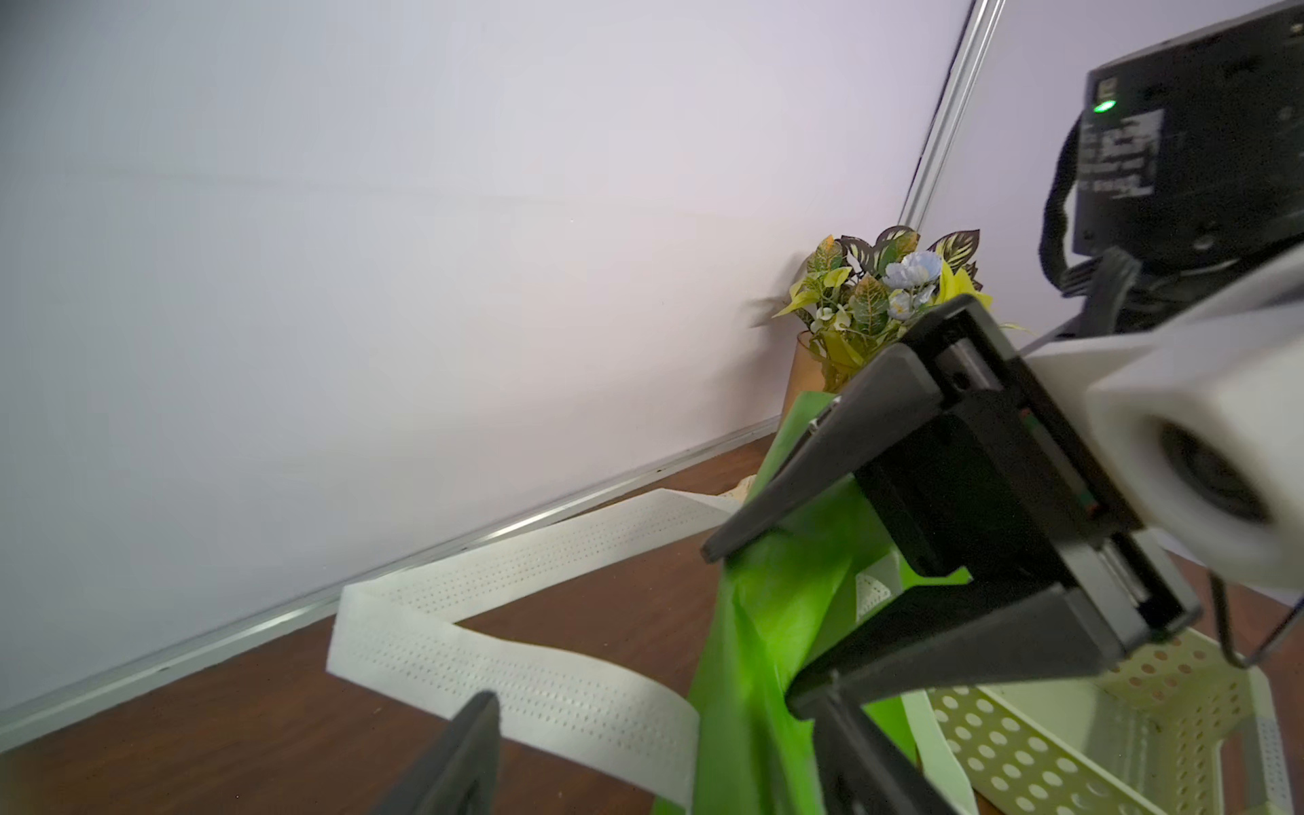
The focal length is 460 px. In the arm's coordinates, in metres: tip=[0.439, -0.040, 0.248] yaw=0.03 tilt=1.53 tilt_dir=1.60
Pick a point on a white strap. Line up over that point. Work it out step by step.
White strap: pixel (568, 725)
Spot straight below the gripper: (644, 772)
Error right in the image ~ -0.020 m
Error up in the image ~ 0.009 m
Image right, in the arm's axes = (cos(yaw), sin(yaw)) = (cos(0.03), sin(0.03)) = (1.000, 0.030)
Image up, in the arm's axes = (-sin(yaw), cos(yaw)) = (-0.030, 1.000)
Move = error right * image right + error up * image up = -0.020 * (1.000, 0.030) + 0.009 * (-0.030, 1.000) = (-0.020, 0.008) m
New position = tip + move = (0.439, -0.040) + (-0.020, 0.008) = (0.419, -0.032) m
Distance to move = sqrt((-0.020)**2 + 0.008**2) = 0.022 m
Already lined up (within 0.02 m)? 0.022 >= 0.02, so no
